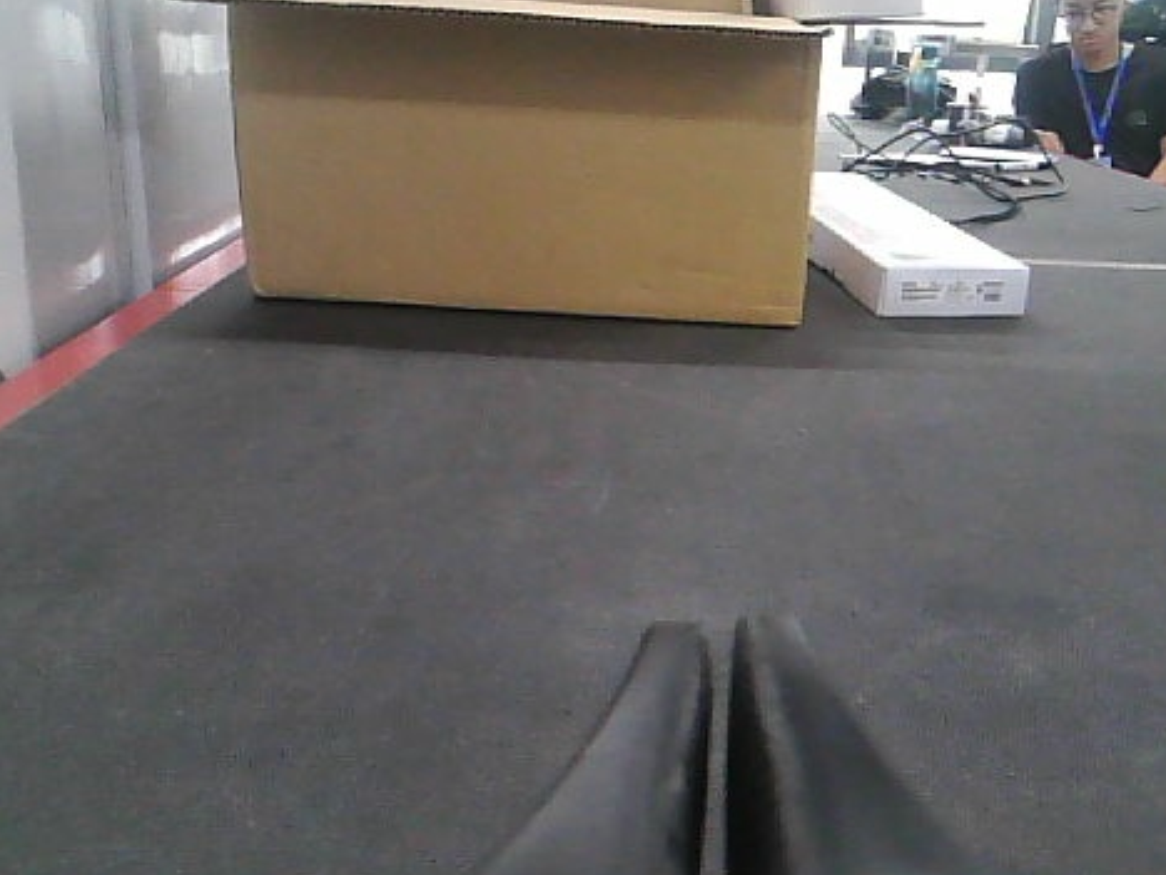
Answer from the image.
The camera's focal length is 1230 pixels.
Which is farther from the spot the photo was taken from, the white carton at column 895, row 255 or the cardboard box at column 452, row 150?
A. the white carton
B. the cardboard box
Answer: A.
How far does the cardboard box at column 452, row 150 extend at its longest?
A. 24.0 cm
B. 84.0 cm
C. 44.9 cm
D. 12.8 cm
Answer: C.
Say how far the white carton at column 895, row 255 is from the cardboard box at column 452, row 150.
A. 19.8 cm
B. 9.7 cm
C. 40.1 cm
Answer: C.
